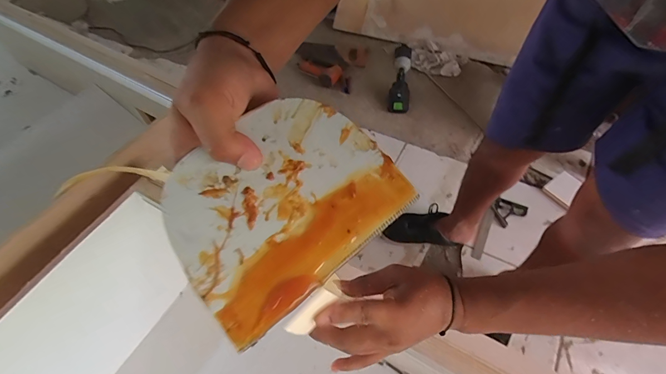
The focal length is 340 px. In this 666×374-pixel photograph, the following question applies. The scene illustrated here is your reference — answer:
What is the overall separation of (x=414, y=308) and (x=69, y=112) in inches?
54.95

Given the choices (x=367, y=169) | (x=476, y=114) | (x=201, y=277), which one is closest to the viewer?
(x=201, y=277)

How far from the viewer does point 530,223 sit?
1.041 metres

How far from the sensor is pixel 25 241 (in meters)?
0.700

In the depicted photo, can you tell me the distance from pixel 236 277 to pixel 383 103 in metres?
1.303

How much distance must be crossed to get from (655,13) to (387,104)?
3.886 feet

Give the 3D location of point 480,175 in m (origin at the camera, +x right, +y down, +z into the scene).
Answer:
(0.338, -0.026, 0.774)

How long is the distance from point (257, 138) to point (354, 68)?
1408mm

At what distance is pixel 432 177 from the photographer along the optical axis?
1.166 meters

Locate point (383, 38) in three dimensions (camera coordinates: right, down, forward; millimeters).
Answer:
(243, -717, 1628)

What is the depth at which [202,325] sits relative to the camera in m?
0.973

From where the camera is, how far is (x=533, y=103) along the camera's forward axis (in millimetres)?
540

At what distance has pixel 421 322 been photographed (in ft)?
1.003

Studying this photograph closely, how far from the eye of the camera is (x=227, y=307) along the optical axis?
0.202m

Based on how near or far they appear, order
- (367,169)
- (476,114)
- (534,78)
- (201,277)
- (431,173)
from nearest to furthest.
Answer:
1. (201,277)
2. (367,169)
3. (534,78)
4. (431,173)
5. (476,114)

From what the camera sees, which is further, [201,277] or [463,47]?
[463,47]

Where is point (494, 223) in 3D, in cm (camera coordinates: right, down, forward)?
(50.6, 11.4, 105.9)

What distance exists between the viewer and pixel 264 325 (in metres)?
0.199

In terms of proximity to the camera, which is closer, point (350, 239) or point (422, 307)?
point (350, 239)

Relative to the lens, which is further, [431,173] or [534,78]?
[431,173]

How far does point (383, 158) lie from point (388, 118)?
1180mm

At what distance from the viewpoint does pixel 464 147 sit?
1256 mm

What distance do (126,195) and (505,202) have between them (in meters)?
1.058
